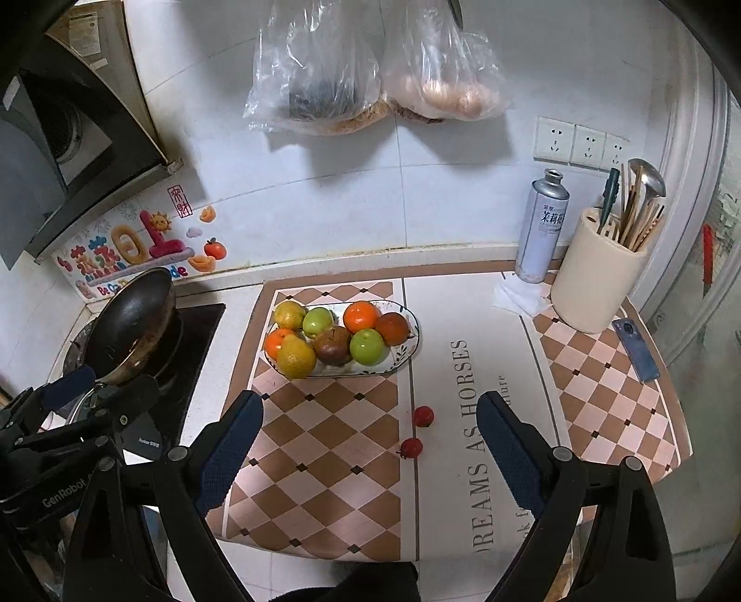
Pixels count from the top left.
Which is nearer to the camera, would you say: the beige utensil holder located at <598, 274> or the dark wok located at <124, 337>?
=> The beige utensil holder.
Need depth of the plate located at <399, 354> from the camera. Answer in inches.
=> Around 18.5in.
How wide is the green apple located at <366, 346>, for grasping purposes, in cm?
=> Around 5.5cm.
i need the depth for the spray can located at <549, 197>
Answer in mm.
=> Around 403mm.
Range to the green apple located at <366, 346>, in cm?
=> Around 42.9cm.
